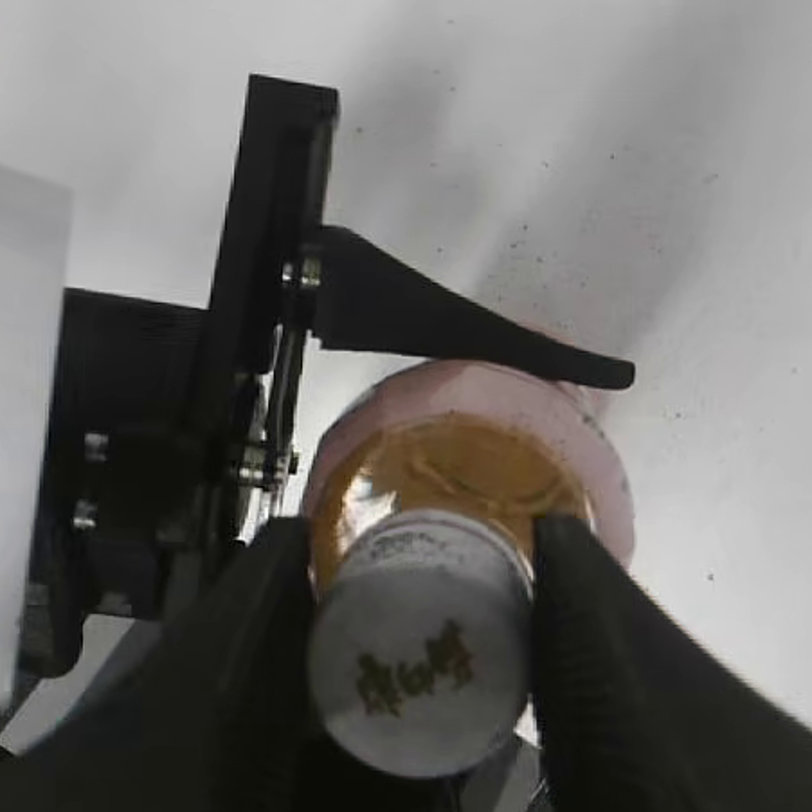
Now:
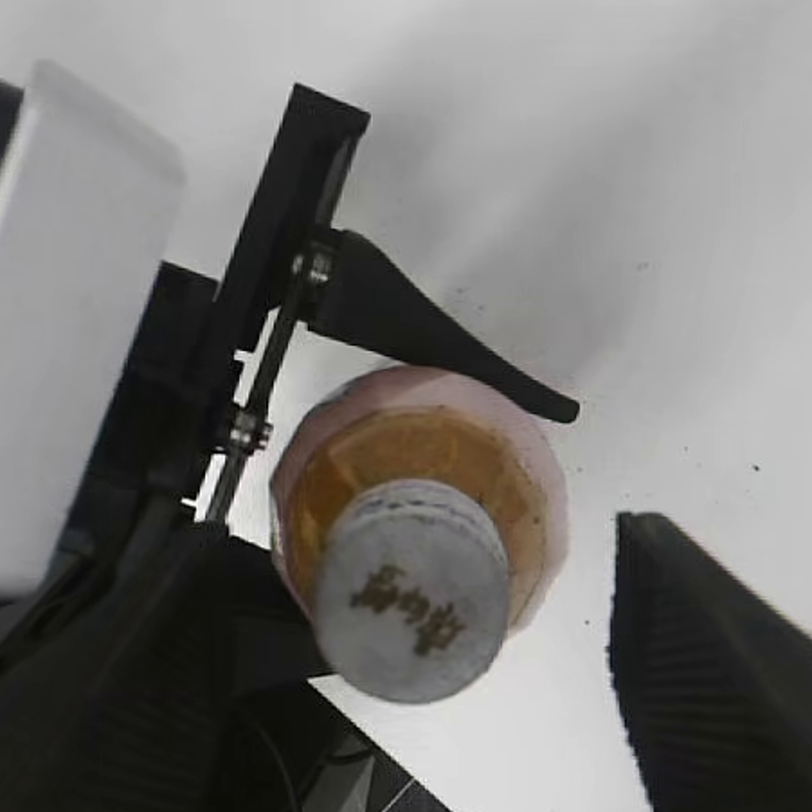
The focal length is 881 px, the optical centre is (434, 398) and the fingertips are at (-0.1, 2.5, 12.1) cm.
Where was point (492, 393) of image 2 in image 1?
[521, 379]
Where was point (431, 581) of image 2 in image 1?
[423, 640]
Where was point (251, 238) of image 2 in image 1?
[231, 256]
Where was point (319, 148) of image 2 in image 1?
[292, 139]
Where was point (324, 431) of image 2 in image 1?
[334, 457]
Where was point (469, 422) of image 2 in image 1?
[483, 425]
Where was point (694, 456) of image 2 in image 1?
[808, 378]
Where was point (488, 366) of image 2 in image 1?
[519, 346]
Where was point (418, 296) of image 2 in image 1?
[421, 285]
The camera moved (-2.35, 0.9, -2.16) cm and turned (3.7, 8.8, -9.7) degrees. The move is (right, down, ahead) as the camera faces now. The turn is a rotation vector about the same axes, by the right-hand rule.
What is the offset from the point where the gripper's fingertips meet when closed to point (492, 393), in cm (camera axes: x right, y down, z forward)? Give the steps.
Same point in image 1: (521, 379)
Lens distortion: small
With the camera's turn undone = (521, 379) rotated by (-3.7, -8.8, 9.7) degrees = (383, 439)
Parallax in x = 383 - 492 = -109 px
Pixels from centre = 383 - 434 = -51 px
Depth = (focal length × move right - pixels from centre × move ahead) / parallax = (881 × (-2.35) - (-51) × (-2.16)) / (-109) = (-2070.35 - 110.16) / (-109) = -2180.51 / (-109) = 20.0 cm
Right of the camera = (x - centre x) × depth / focal length = (492 - 434) × 20.0 / 881 = 1.3 cm
Down from the camera = (y - centre y) × depth / focal length = (393 - 398) × 20.0 / 881 = -0.1 cm
From the fingertips = (right, down, depth) - fingertips = (1.3, -0.1, 20.0) - (-0.1, 2.5, 12.1) = (1.4, -2.6, 7.9) cm
Between the fingers? no
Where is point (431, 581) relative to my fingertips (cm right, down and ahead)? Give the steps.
Same point in image 1: (423, 640)
Lens distortion: small
With the camera's turn undone = (423, 640) rotated by (-3.7, -8.8, 9.7) degrees = (238, 690)
Parallax in x = 238 - 431 = -193 px
Pixels from centre = 238 - 434 = -196 px
Depth = (focal length × move right - pixels from centre × move ahead) / parallax = (881 × (-2.35) - (-196) × (-2.16)) / (-193) = (-2070.35 - 423.36) / (-193) = -2493.71 / (-193) = 12.9 cm
Right of the camera = (x - centre x) × depth / focal length = (431 - 434) × 12.9 / 881 = 0.0 cm
Down from the camera = (y - centre y) × depth / focal length = (581 - 398) × 12.9 / 881 = 2.7 cm
From the fingertips = (right, down, depth) - fingertips = (0.0, 2.7, 12.9) - (-0.1, 2.5, 12.1) = (0.1, 0.2, 0.8) cm
Between the fingers? maybe
